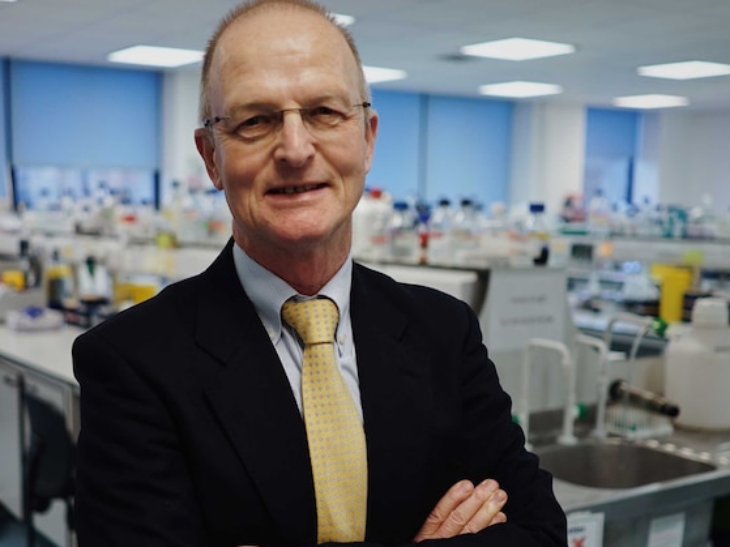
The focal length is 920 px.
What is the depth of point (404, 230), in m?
2.641
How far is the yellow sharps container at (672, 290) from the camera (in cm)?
507.0
